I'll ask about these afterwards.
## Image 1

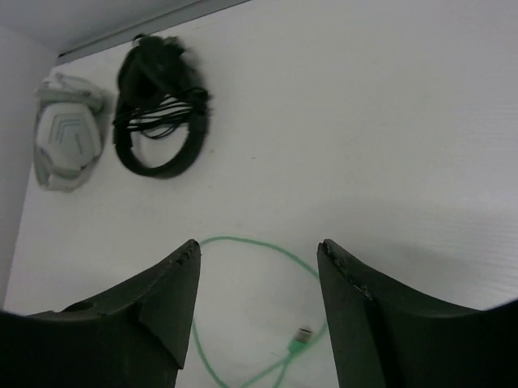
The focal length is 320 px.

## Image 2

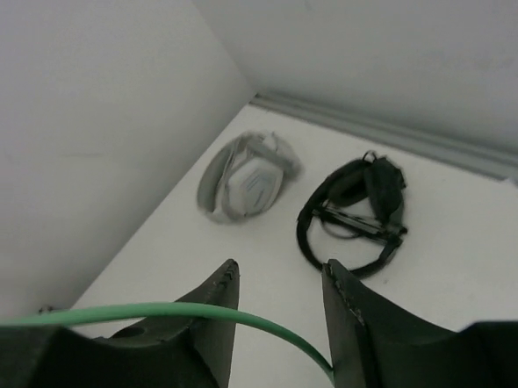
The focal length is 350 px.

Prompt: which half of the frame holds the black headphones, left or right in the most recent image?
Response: right

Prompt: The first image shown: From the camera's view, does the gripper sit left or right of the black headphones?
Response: right

